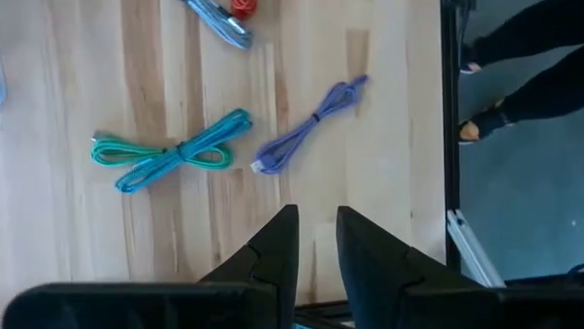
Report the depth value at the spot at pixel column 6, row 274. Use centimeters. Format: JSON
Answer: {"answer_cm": 34.8}
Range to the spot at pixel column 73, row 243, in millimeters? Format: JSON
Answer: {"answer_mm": 359}
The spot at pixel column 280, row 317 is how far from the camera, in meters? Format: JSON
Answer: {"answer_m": 0.064}
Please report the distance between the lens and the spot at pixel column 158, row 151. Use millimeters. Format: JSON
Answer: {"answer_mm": 363}
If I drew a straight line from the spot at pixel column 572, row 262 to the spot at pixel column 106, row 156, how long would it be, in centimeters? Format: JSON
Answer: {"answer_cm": 193.6}
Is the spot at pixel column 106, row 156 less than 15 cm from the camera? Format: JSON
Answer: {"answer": false}
